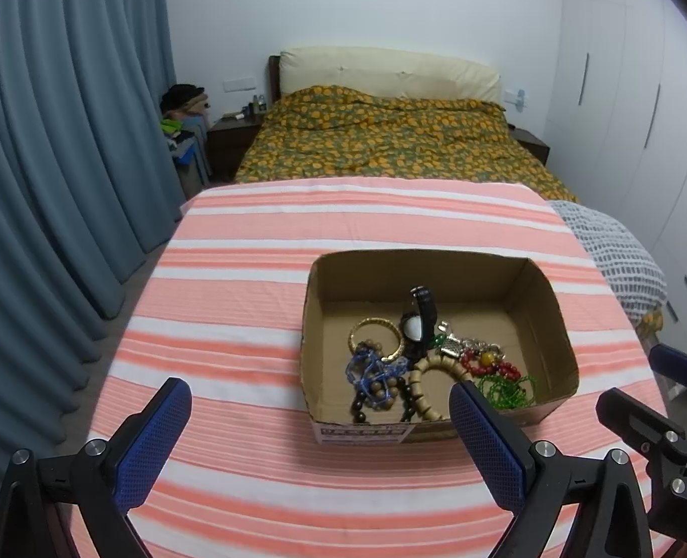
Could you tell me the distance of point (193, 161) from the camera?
1.880 meters

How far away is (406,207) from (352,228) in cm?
13.3

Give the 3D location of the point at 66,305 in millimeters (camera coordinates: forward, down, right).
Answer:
(942, 100, -1197)

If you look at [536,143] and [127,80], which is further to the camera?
[536,143]

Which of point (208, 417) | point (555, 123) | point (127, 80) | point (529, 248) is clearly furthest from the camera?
point (555, 123)

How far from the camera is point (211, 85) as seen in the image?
1.917m

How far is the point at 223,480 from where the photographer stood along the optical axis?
0.250 metres

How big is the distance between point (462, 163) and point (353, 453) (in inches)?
61.62

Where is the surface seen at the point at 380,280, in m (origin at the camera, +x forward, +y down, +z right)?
(0.385, 0.002, 0.046)

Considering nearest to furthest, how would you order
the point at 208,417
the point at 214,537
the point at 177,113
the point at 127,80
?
the point at 214,537 < the point at 208,417 < the point at 127,80 < the point at 177,113

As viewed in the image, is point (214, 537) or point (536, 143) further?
point (536, 143)

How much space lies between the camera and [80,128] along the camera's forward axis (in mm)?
904

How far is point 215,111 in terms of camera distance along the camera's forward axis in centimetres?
206.3

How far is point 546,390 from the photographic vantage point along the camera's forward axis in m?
0.300

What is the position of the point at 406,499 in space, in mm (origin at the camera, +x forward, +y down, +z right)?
(245, 216, 67)

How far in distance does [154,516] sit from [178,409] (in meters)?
0.274

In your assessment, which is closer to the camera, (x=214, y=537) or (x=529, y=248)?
(x=214, y=537)

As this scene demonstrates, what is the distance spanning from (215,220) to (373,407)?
46.0 cm

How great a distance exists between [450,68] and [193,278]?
7.372 ft

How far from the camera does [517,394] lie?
1.014 feet

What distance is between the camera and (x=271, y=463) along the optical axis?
0.269 m

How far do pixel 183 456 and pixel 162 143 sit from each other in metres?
1.822

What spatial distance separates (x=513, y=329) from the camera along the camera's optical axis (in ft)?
1.264
